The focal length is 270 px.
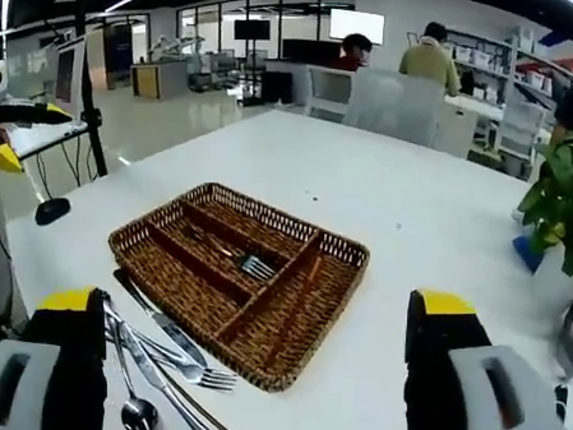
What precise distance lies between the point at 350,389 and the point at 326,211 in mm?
374

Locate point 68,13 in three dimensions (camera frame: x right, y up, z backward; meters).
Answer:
(-5.026, 4.537, -3.306)

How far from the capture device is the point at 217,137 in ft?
2.923

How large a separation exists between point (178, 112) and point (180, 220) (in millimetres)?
4161

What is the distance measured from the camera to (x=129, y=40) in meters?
4.741

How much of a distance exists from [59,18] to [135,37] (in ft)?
7.226

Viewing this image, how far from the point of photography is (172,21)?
4909 millimetres

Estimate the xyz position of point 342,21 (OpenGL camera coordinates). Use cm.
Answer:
(71.1, 212.8, -240.7)

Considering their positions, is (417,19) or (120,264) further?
(417,19)

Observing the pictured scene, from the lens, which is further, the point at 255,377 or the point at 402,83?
the point at 402,83

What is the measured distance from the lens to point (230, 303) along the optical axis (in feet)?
1.192

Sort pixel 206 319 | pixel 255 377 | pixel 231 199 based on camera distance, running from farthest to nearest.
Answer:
pixel 231 199, pixel 206 319, pixel 255 377

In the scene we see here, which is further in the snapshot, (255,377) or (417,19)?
(417,19)

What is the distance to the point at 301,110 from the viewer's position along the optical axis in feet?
13.563

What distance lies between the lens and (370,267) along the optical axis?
1.460 ft

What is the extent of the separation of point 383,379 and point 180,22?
24.090 ft

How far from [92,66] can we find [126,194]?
6833 mm

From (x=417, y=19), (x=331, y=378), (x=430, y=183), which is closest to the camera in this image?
(x=331, y=378)

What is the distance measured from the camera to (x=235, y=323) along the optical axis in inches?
11.98

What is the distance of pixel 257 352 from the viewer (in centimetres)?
30.7

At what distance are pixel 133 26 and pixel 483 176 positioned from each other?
7.375m

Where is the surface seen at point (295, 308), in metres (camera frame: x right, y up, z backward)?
(0.015, -0.133, -0.368)

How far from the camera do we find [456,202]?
62.7 centimetres
